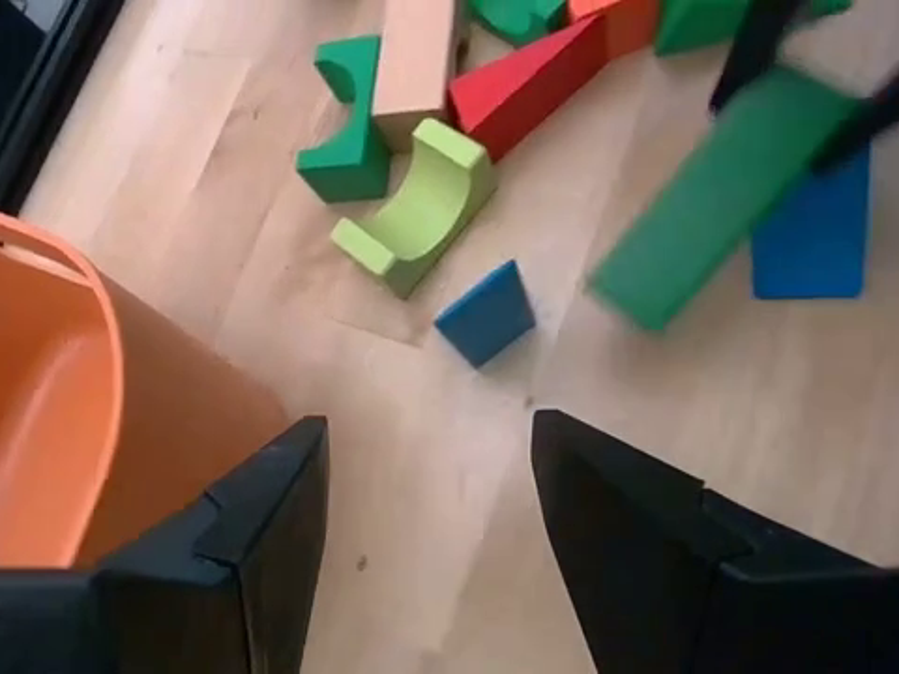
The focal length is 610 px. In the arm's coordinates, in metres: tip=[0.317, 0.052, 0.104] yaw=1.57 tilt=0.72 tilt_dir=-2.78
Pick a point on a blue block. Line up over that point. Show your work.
Blue block: at (486, 319)
Spot straight below the gripper: (495, 494)
Error right in the image ≈ 0.005 m
Error up in the image ≈ 0.051 m
Image right, in the arm's axes = (cos(yaw), sin(yaw)) = (cos(1.57), sin(1.57)) = (0.001, 1.000)
Image up, in the arm's axes = (-sin(yaw), cos(yaw)) = (-1.000, 0.001)
Move = error right × image right + error up × image up = 0.005 × (0.001, 1.000) + 0.051 × (-1.000, 0.001) = (-0.051, 0.005) m
New position = tip + move = (0.317, 0.052) + (-0.051, 0.005) = (0.266, 0.057) m
Length of the move = √((-0.051)² + 0.005²) = 0.051 m
Lined up before the move (within 0.02 m)? 0.051 ≥ 0.02, so no
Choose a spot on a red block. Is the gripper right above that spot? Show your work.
Red block: at (510, 92)
Spot straight below the gripper: (495, 494)
Error right in the image ≈ 0.019 m
Error up in the image ≈ 0.139 m
Image right, in the arm's axes = (cos(yaw), sin(yaw)) = (cos(1.57), sin(1.57)) = (0.001, 1.000)
Image up, in the arm's axes = (-sin(yaw), cos(yaw)) = (-1.000, 0.001)
Move = error right × image right + error up × image up = 0.019 × (0.001, 1.000) + 0.139 × (-1.000, 0.001) = (-0.139, 0.019) m
New position = tip + move = (0.317, 0.052) + (-0.139, 0.019) = (0.178, 0.071) m
Length of the move = √((-0.139)² + 0.019²) = 0.140 m
Lined up (within 0.02 m)? 0.140 ≥ 0.02, so no
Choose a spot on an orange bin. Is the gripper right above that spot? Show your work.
Orange bin: at (36, 418)
Spot straight below the gripper: (495, 494)
Error right in the image ≈ -0.216 m
Error up in the image ≈ 0.040 m
Image right, in the arm's axes = (cos(yaw), sin(yaw)) = (cos(1.57), sin(1.57)) = (0.001, 1.000)
Image up, in the arm's axes = (-sin(yaw), cos(yaw)) = (-1.000, 0.001)
Move = error right × image right + error up × image up = -0.216 × (0.001, 1.000) + 0.040 × (-1.000, 0.001) = (-0.040, -0.216) m
New position = tip + move = (0.317, 0.052) + (-0.040, -0.216) = (0.277, -0.164) m
Length of the move = √((-0.040)² + (-0.216)²) = 0.220 m
Lined up (within 0.02 m)? 0.220 ≥ 0.02, so no
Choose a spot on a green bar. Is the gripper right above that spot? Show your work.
Green bar: at (781, 118)
Spot straight below the gripper: (495, 494)
Error right in the image ≈ 0.084 m
Error up in the image ≈ 0.083 m
Image right, in the arm's axes = (cos(yaw), sin(yaw)) = (cos(1.57), sin(1.57)) = (0.001, 1.000)
Image up, in the arm's axes = (-sin(yaw), cos(yaw)) = (-1.000, 0.001)
Move = error right × image right + error up × image up = 0.084 × (0.001, 1.000) + 0.083 × (-1.000, 0.001) = (-0.083, 0.084) m
New position = tip + move = (0.317, 0.052) + (-0.083, 0.084) = (0.234, 0.136) m
Length of the move = √((-0.083)² + 0.084²) = 0.118 m
Lined up (within 0.02 m)? 0.118 ≥ 0.02, so no
